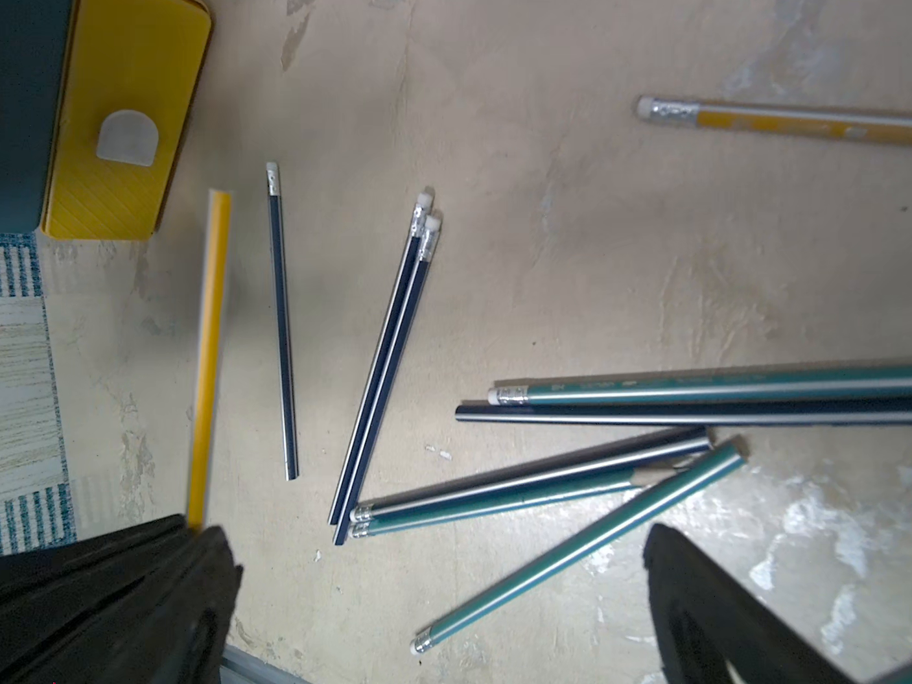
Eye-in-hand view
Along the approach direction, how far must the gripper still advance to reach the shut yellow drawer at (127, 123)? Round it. around 0.26 meters
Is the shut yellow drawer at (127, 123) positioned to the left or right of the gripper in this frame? left
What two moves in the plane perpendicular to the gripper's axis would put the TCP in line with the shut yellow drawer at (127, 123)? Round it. left 0.22 meters, up 0.06 meters
